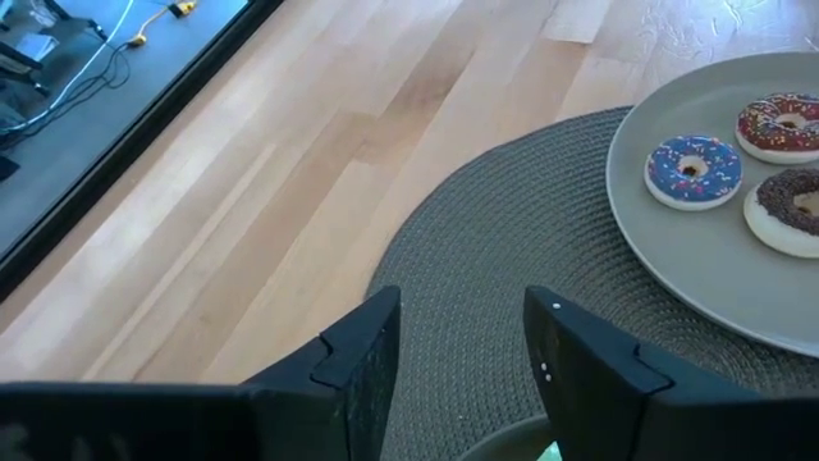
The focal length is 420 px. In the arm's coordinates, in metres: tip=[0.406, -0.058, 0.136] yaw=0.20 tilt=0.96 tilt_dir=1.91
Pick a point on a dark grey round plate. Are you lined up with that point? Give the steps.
Dark grey round plate: at (518, 442)
Spot straight below the gripper: (483, 412)
Gap right in the picture ≈ 0.016 m
Gap up in the picture ≈ -0.016 m
Picture right, in the arm's axes = (cos(yaw), sin(yaw)) = (cos(0.20), sin(0.20)) = (0.980, 0.199)
Picture up, in the arm's axes = (-sin(yaw), cos(yaw)) = (-0.199, 0.980)
Move = gap right × picture right + gap up × picture up = 0.016 × (0.980, 0.199) + (-0.016) × (-0.199, 0.980) = (0.019, -0.012) m
New position = tip + move = (0.406, -0.058) + (0.019, -0.012) = (0.425, -0.070) m
Distance to move = √(0.019² + (-0.012)²) = 0.022 m
Lined up (within 0.02 m)? 0.022 ≥ 0.02, so no
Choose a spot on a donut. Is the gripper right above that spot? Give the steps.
Donut: at (692, 174)
Spot straight below the gripper: (483, 412)
Gap right in the picture ≈ 0.139 m
Gap up in the picture ≈ 0.124 m
Picture right, in the arm's axes = (cos(yaw), sin(yaw)) = (cos(0.20), sin(0.20)) = (0.980, 0.199)
Picture up, in the arm's axes = (-sin(yaw), cos(yaw)) = (-0.199, 0.980)
Move = gap right × picture right + gap up × picture up = 0.139 × (0.980, 0.199) + 0.124 × (-0.199, 0.980) = (0.112, 0.149) m
New position = tip + move = (0.406, -0.058) + (0.112, 0.149) = (0.518, 0.091) m
Distance to move = √(0.112² + 0.149²) = 0.186 m
Lined up (within 0.02 m)? 0.186 ≥ 0.02, so no
